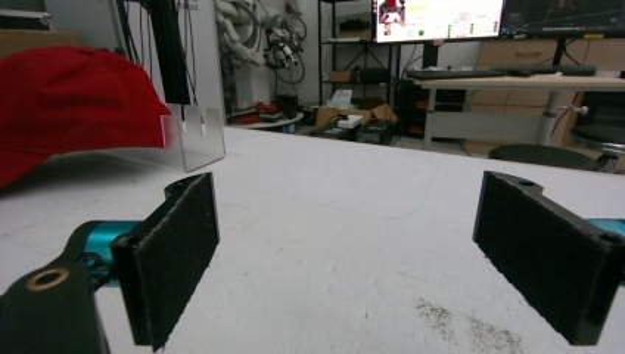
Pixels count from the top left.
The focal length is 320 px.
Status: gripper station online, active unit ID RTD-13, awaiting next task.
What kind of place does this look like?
It looks like a robotics lab or workshop, with a white tabletop in the foreground.
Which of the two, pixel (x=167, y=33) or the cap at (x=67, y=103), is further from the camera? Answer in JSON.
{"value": "pixel (x=167, y=33)"}
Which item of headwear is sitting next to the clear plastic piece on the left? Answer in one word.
Cap
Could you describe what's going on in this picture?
Two black gripper fingers are held open over a mostly empty white table, with a red cap and a clear plastic piece on the left. Behind the table is a cluttered room with robotic equipment, shelving and cardboard boxes. On the right there is a desk with monitors above it and a dark round stool nearby.
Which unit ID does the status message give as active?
RTD-13
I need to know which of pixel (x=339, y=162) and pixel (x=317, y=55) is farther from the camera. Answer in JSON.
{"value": "pixel (x=317, y=55)"}
